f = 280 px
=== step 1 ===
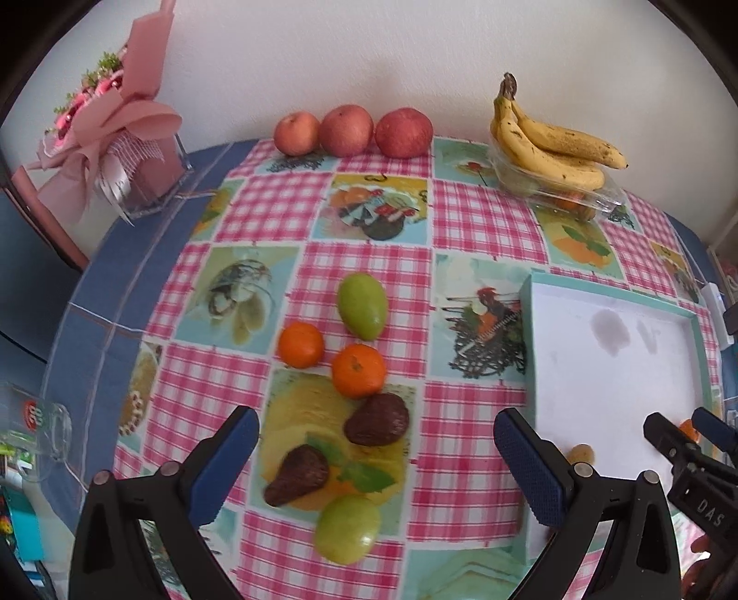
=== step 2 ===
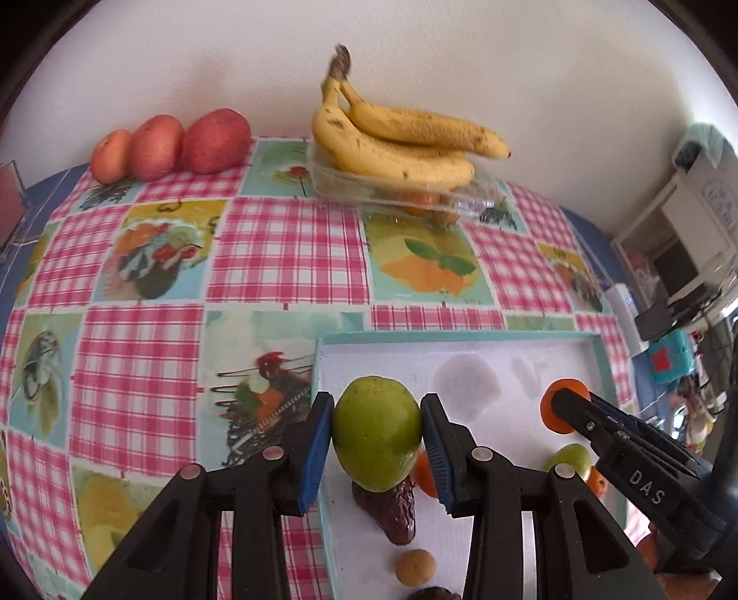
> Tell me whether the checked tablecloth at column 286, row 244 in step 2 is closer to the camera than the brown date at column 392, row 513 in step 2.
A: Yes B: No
B
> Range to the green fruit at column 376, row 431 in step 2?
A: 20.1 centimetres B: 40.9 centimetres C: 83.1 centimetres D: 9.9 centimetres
D
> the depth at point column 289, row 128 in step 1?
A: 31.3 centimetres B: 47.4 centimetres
A
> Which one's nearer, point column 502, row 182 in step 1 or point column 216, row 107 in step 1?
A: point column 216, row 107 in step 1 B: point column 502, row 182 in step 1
B
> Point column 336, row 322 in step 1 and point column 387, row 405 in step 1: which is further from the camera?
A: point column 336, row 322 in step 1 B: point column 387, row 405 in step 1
A
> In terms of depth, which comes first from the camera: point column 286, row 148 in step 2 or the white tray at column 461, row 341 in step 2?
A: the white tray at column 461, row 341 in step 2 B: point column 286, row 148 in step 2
A
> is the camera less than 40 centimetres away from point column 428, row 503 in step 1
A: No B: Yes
B
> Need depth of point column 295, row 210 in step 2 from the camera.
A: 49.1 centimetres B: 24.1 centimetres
B
